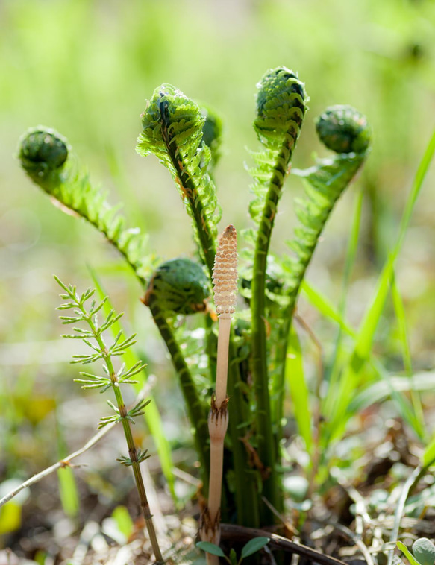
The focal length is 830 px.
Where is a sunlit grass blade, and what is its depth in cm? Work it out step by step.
Position in the image: (151, 407)
Edges: (88, 266), (177, 503)
Apparent size = √((177 − 88)² + (503 − 266)²) = 253 px
Physical size ≈ 11.7 cm
Depth = focal length × physical size / apparent size = 830 × 11.7 / 253 = 38.4 cm
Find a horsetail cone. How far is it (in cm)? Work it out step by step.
Position in the image: (221, 400)
Edges: (210, 564), (230, 224)
Apparent size = √((230 − 210)² + (564 − 224)²) = 341 px
Physical size ≈ 11.6 cm
Depth = focal length × physical size / apparent size = 830 × 11.6 / 341 = 28.2 cm
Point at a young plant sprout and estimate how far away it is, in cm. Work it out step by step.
Position in the image: (171, 302)
Edges: (171, 260), (205, 484)
Apparent size = √((205 − 171)² + (484 − 260)²) = 227 px
Physical size ≈ 8.6 cm
Depth = focal length × physical size / apparent size = 830 × 8.6 / 227 = 31.4 cm
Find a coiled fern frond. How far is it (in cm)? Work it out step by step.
Position in the image: (262, 209)
Edges: (265, 518), (280, 67)
Apparent size = √((280 − 265)² + (518 − 67)²) = 451 px
Physical size ≈ 16.7 cm
Depth = focal length × physical size / apparent size = 830 × 16.7 / 451 = 30.7 cm
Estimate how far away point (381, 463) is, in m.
0.42
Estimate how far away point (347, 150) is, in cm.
34.3
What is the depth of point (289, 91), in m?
0.29
